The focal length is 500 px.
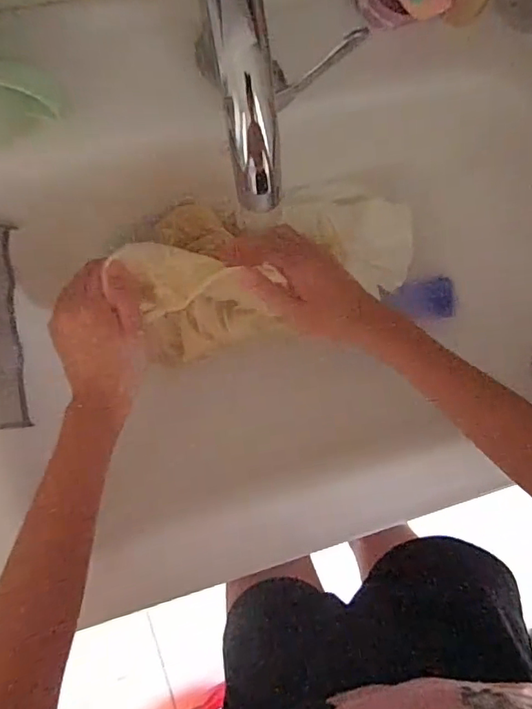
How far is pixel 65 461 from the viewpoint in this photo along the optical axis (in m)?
0.41

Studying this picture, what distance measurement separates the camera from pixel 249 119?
0.21 m

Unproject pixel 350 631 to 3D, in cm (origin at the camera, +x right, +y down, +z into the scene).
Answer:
(9.3, 29.7, 54.6)

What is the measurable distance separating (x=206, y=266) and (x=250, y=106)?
21.4cm

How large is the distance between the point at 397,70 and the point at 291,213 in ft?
0.62

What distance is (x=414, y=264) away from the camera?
1.832 feet

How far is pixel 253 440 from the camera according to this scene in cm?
60.4

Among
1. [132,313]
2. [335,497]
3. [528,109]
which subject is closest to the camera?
[132,313]

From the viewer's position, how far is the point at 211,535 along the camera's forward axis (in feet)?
1.90

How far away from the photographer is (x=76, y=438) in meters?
0.41

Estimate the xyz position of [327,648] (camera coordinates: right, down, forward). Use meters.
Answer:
(0.067, 0.308, 0.537)

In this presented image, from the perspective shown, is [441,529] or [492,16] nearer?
[492,16]

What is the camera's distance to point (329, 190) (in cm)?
53.2

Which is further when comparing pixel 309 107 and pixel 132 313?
pixel 309 107

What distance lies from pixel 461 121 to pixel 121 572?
1.880 feet

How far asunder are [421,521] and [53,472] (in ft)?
4.22

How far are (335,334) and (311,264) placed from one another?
0.07m

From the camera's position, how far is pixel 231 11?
0.653 feet

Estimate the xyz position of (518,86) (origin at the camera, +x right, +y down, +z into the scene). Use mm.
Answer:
(241, -257, 442)

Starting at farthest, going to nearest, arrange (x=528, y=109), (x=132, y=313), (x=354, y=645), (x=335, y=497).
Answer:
1. (x=335, y=497)
2. (x=354, y=645)
3. (x=528, y=109)
4. (x=132, y=313)

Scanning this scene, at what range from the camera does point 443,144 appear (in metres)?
0.51

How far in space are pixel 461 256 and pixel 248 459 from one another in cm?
33.8

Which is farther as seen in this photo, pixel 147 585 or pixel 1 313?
pixel 147 585
